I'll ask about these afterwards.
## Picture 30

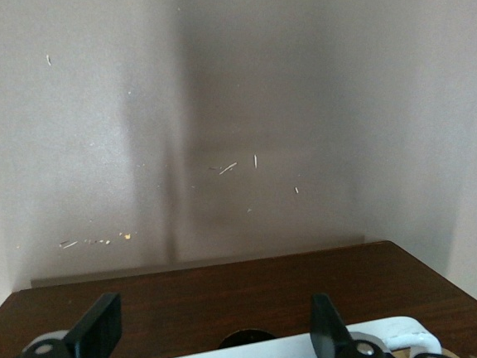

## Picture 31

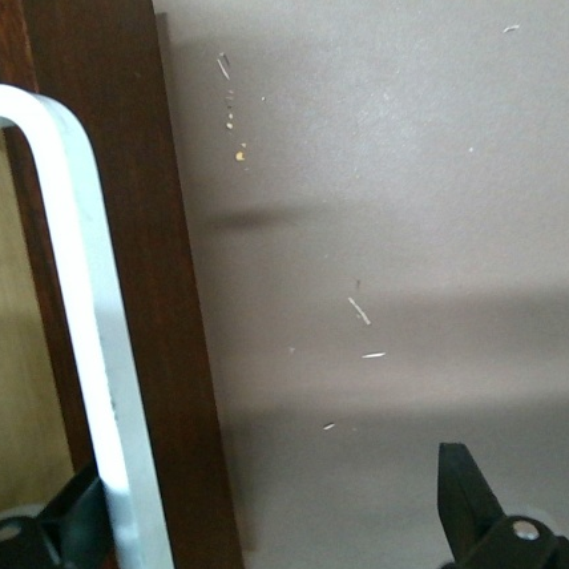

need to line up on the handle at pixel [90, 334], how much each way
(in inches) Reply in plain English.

Before approaching the handle at pixel [90, 334], the arm must first move 1.8 inches left and 1.9 inches up.

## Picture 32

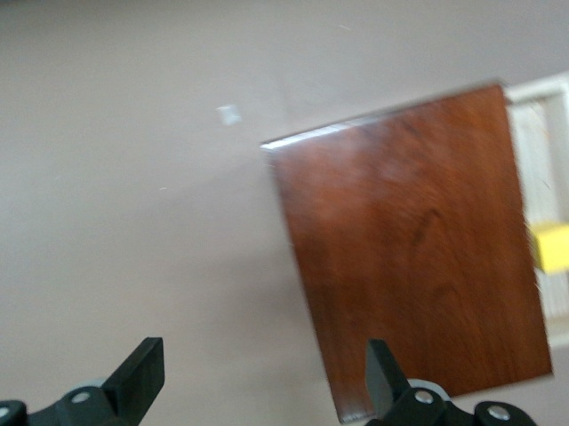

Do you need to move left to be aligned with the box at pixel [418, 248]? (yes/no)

No.

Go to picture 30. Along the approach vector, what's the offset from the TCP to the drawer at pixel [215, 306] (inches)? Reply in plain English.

Moving straight along its axis, the tool tip reaches the level of the drawer at pixel [215, 306] after 2.2 inches.

